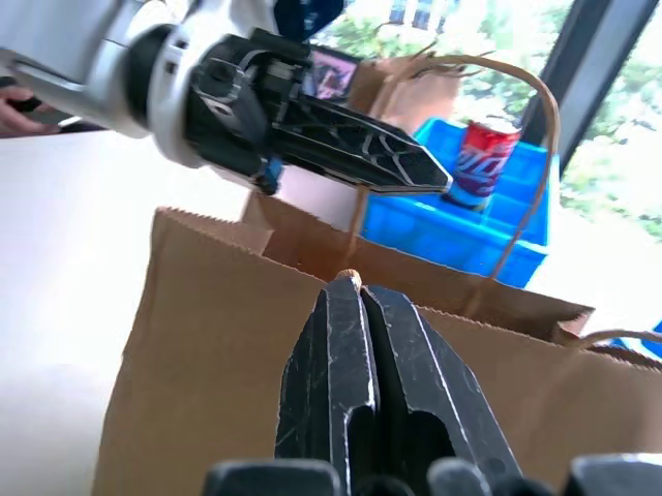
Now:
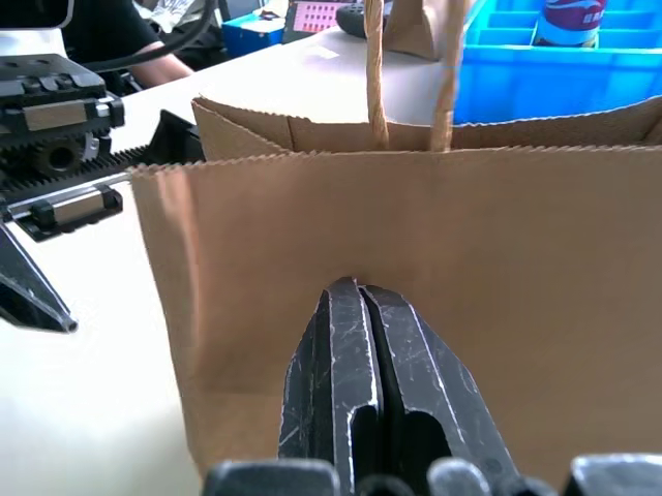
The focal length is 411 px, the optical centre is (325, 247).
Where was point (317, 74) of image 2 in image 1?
hidden
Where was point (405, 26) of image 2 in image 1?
hidden
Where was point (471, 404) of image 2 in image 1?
on the gripper
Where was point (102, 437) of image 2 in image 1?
out of view
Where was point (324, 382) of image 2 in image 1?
on the gripper
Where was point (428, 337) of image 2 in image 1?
on the gripper
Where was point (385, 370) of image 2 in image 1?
on the gripper
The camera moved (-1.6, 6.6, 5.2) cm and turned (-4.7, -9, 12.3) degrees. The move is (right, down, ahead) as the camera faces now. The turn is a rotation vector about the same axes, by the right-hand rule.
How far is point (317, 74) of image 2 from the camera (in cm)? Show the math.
Match in image 1: hidden, so can't triangulate
Depth ≈ 57.0 cm
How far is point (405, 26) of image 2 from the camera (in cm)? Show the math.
Match in image 1: hidden, so can't triangulate
Depth ≈ 55.2 cm
